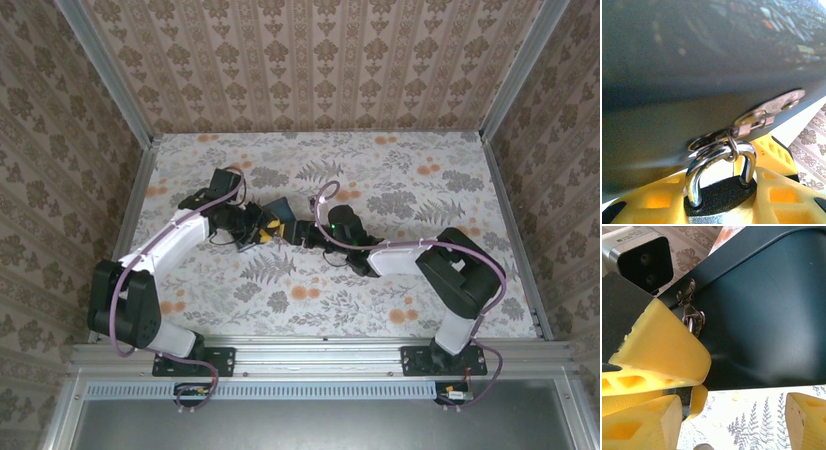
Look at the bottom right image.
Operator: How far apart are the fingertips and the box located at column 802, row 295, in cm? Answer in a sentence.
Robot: Distance from the claw tips to the box located at column 802, row 295 is estimated at 5.2 centimetres.
